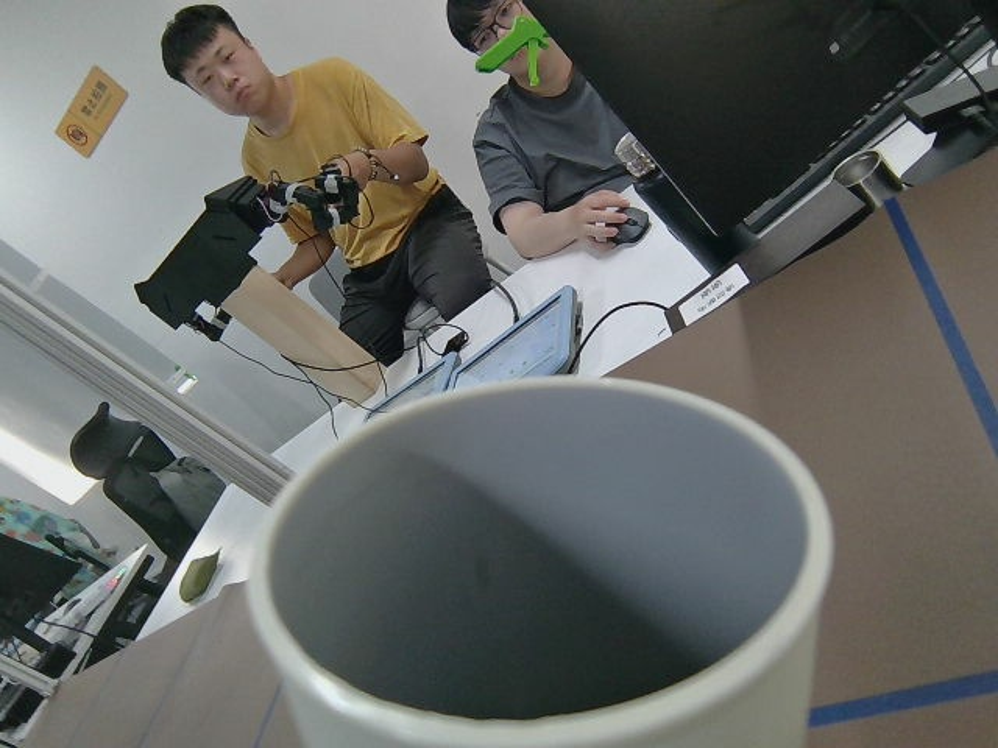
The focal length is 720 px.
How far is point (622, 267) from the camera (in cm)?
116.7
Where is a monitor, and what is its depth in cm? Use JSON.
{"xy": [746, 94], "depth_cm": 64.9}
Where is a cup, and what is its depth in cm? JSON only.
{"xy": [559, 561], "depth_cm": 15.0}
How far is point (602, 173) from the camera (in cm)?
153.8
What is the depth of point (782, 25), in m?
0.624
